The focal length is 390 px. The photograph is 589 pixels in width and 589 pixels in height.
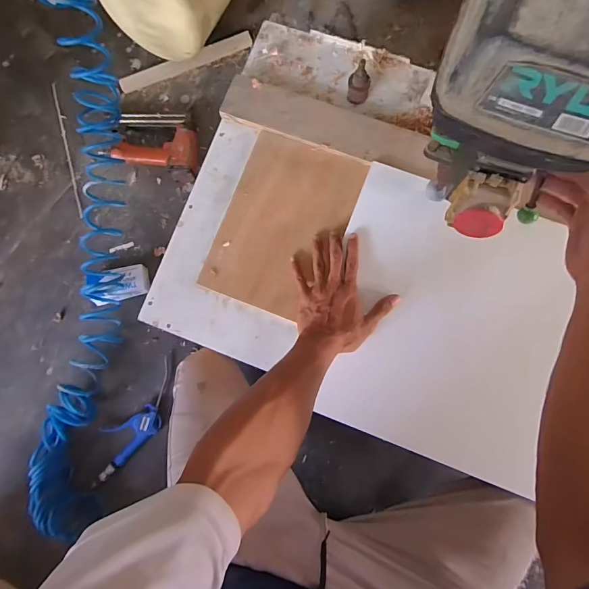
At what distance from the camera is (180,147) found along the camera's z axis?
823 millimetres

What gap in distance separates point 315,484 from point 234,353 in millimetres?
370

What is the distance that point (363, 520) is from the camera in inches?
22.78

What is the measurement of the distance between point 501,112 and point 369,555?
57.4cm

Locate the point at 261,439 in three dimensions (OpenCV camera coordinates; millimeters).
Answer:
(-29, 128, 343)

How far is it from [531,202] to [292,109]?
386mm

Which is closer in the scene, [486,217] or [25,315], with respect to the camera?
[486,217]

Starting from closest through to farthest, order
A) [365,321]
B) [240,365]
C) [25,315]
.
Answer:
[365,321] < [240,365] < [25,315]

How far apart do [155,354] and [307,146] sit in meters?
0.529

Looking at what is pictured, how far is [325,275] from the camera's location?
1.870ft

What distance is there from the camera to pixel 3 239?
2.933 ft

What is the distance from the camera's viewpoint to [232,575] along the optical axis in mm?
479

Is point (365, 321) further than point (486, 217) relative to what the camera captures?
Yes

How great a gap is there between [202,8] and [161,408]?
0.789 metres

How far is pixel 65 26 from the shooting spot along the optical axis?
953mm

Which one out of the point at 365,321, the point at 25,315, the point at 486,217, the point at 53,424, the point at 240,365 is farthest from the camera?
the point at 25,315

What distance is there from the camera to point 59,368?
33.73 inches

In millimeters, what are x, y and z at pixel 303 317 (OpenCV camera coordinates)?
(13, 34, 558)

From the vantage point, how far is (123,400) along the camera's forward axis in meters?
0.822

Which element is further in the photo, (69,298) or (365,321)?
(69,298)

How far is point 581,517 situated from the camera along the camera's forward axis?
0.323 m

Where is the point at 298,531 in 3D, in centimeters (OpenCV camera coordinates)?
(0.5, 32.4, 52.8)

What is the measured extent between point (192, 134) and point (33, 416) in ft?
2.317
